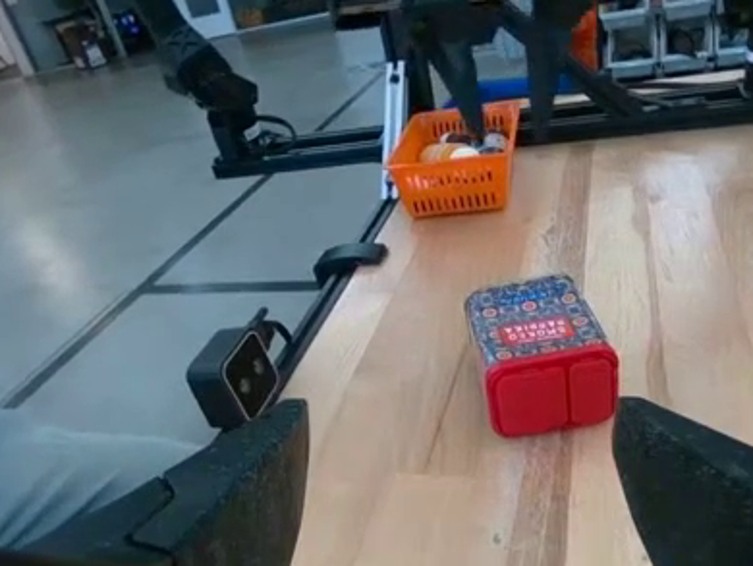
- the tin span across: 64 millimeters.
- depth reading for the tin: 309 millimeters.
